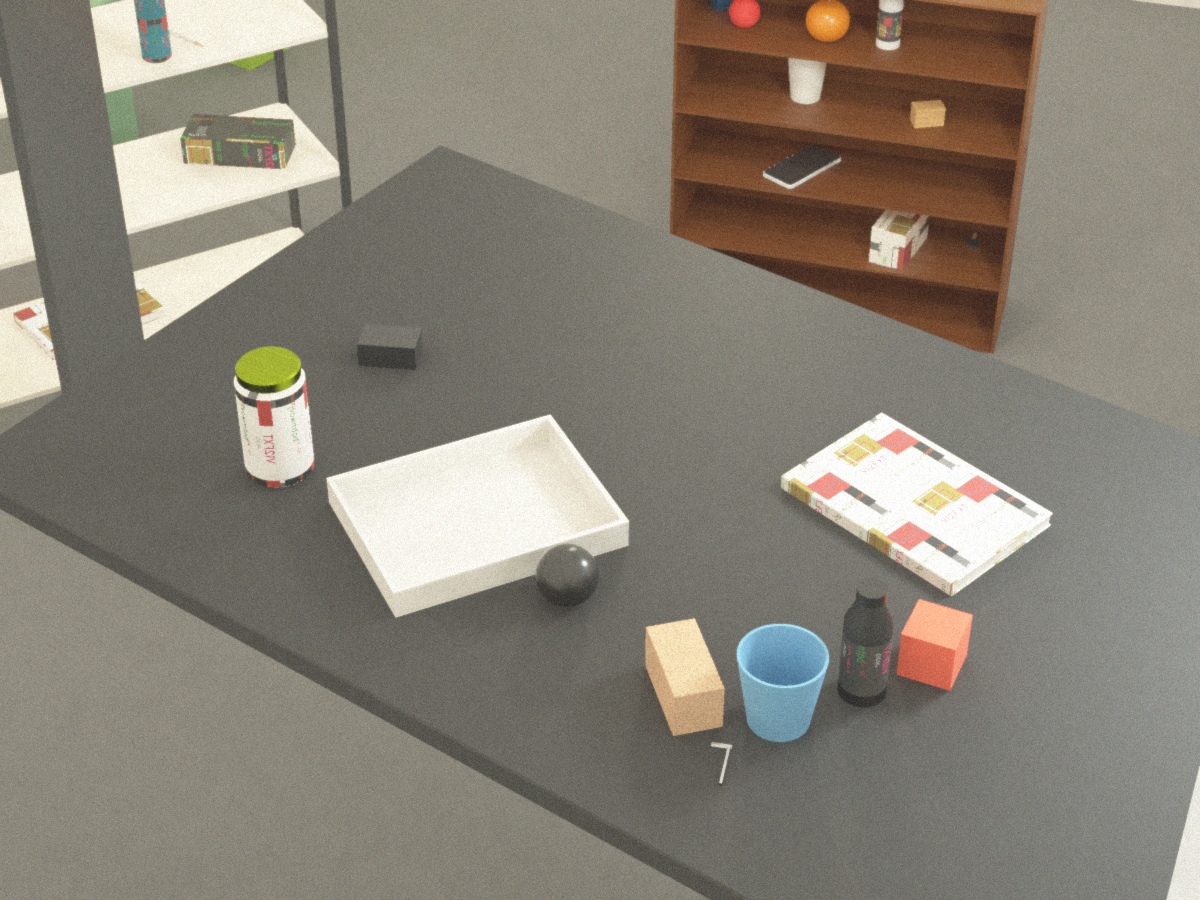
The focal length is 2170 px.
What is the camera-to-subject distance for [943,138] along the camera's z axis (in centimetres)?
393.4

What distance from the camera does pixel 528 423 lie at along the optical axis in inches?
97.47

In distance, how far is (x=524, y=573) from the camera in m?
2.318

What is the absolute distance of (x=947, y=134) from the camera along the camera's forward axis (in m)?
3.945

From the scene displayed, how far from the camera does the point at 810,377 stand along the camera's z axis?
2.603m

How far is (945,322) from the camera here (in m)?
4.222

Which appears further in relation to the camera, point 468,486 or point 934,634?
point 468,486

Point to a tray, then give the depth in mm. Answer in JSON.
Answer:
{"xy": [473, 513], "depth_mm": 2400}

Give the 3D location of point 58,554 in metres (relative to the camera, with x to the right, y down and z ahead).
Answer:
(-0.924, 0.178, 3.698)

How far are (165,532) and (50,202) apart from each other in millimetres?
1370

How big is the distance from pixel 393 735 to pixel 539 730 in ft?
4.126

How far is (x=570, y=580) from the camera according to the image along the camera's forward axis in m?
2.242

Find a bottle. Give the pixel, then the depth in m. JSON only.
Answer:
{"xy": [866, 646], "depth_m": 2.117}

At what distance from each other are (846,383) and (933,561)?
1.139ft

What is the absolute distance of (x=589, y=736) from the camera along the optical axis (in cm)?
213.8

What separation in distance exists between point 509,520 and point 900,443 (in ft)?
1.505

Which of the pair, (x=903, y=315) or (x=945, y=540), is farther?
(x=903, y=315)

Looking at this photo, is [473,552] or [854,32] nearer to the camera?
[473,552]

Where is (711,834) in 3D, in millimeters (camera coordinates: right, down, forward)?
(105, 362, 2038)
